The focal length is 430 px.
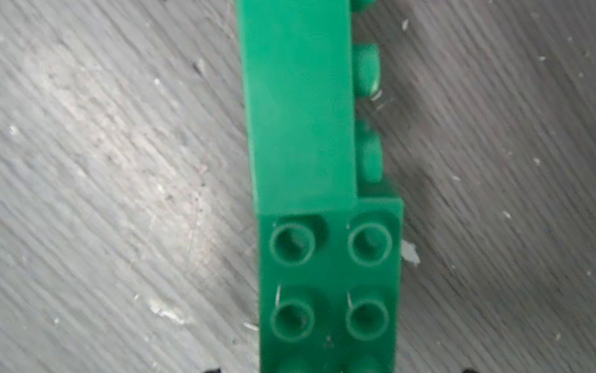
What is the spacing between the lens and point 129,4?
0.099 m

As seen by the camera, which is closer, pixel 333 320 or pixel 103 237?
pixel 333 320

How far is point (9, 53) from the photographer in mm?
104

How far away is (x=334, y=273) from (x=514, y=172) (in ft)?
0.175

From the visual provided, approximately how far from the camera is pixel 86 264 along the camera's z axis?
0.384ft

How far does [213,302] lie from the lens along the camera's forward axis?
0.118m

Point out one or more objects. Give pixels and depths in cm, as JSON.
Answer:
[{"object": "studs-up green brick", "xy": [330, 336], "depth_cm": 9.4}, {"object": "counter", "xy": [20, 156], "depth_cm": 11.0}]

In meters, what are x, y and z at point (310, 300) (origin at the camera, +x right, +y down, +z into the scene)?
(0.003, 0.021, 0.090)

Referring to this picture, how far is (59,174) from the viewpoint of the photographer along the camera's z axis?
4.37 inches

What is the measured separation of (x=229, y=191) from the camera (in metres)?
0.110

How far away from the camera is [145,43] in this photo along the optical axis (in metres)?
0.101

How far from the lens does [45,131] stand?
0.108 metres

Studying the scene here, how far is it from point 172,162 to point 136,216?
0.053ft

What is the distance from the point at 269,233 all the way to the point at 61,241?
0.060m

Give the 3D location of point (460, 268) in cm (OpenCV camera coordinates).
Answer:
(4.3, 2.0, 11.2)

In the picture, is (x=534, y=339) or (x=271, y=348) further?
(x=534, y=339)

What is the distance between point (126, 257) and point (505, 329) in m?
0.101
